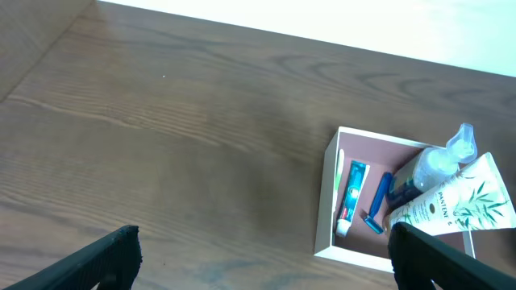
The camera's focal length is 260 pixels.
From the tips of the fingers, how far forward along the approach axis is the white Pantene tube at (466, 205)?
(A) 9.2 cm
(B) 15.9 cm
B
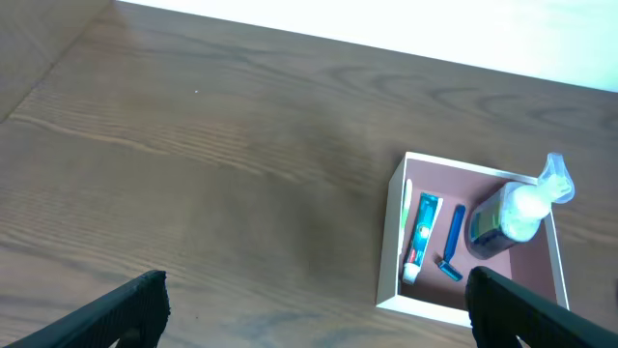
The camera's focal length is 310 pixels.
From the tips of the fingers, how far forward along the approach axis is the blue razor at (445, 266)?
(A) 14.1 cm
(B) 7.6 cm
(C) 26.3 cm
C
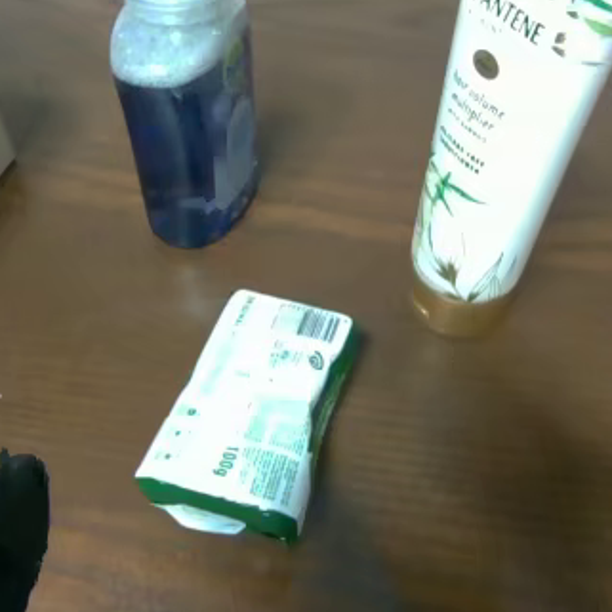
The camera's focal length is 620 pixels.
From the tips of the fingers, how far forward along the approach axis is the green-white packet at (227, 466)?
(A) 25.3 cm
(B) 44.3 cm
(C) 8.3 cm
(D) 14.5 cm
C
